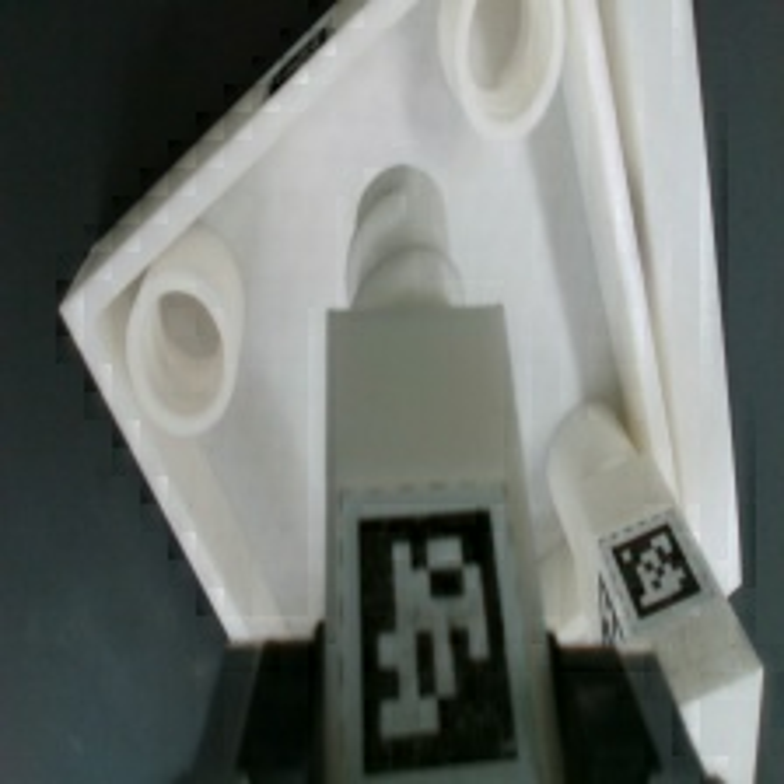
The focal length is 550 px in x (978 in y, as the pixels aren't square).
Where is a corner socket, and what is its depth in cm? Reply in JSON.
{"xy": [176, 334], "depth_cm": 19.7}
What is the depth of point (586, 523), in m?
0.204
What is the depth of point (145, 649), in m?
0.242
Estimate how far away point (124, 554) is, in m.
0.228
